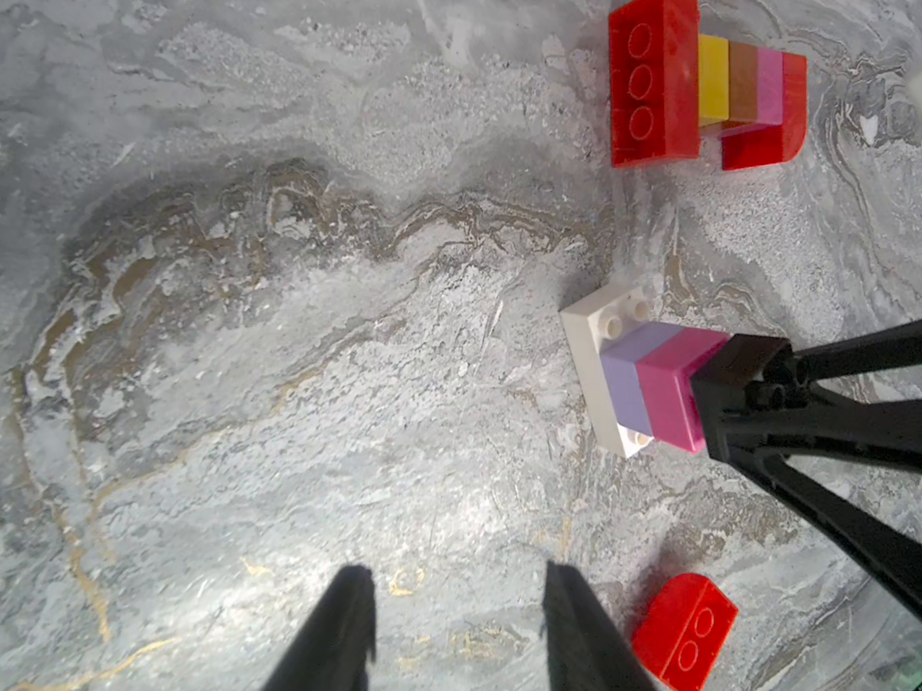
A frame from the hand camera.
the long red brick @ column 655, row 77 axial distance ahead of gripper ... 17.0 cm
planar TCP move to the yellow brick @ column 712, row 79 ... Right: 10.5 cm, then up: 6.3 cm
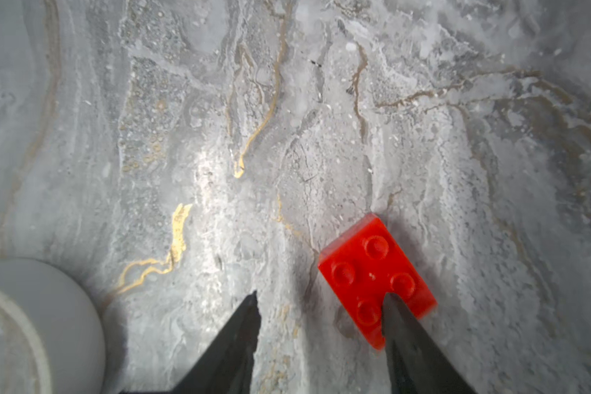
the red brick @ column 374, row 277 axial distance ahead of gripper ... 0.9 cm
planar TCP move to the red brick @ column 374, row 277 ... Right: 2.0 cm, then up: 0.6 cm
